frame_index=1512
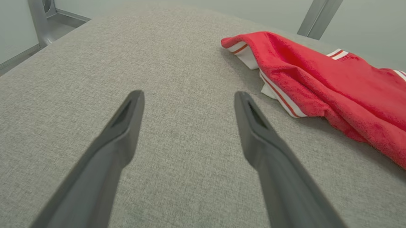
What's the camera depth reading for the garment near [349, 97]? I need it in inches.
9.5 in.
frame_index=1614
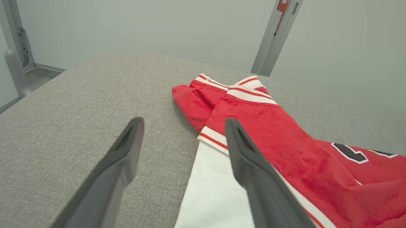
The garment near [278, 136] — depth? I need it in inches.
9.1 in.
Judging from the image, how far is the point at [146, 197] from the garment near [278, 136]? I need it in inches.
5.9 in.
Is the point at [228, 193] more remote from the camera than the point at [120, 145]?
Yes.
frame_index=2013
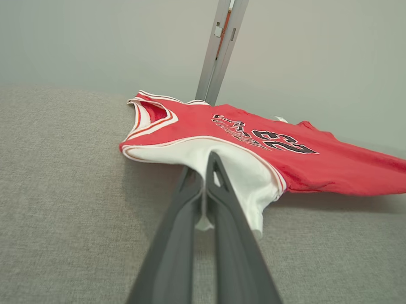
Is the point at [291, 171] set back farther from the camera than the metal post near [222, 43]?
No.
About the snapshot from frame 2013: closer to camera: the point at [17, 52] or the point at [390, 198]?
The point at [390, 198].
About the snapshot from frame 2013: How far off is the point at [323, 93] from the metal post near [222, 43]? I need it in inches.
16.2 in.
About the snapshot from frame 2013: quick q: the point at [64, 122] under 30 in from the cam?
Yes.
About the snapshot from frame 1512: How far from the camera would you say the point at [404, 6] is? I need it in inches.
24.0 in.
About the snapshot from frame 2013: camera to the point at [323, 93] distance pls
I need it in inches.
30.5 in.
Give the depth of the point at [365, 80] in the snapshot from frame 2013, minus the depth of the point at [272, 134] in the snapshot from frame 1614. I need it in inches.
20.9 in.
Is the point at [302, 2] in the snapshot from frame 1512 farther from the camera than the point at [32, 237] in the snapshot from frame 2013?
Yes.
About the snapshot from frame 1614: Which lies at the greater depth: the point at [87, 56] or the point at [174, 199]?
The point at [87, 56].
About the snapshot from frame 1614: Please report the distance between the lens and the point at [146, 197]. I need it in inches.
7.2 in.
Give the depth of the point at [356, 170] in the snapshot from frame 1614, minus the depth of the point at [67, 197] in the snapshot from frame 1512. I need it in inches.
6.6 in.
